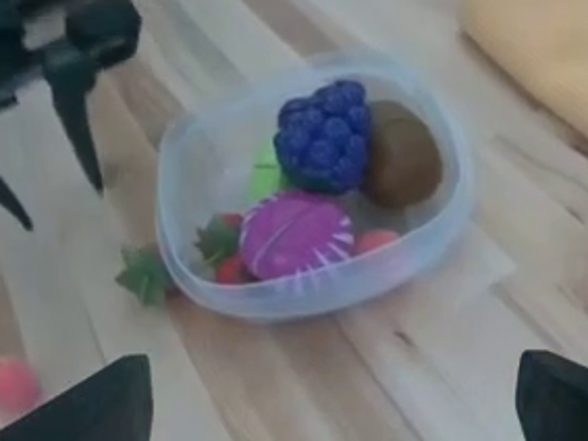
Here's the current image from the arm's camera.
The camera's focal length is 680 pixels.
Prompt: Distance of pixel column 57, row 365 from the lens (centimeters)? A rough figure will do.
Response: Approx. 39 cm.

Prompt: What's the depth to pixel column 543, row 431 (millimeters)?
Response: Approx. 97 mm.

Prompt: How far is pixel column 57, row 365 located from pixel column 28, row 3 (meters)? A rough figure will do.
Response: Approx. 0.42 m.

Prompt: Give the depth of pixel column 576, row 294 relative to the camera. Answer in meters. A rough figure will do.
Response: Approx. 0.34 m.

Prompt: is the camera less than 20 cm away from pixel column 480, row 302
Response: No.

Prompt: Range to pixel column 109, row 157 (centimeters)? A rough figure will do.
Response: Approx. 50 cm.

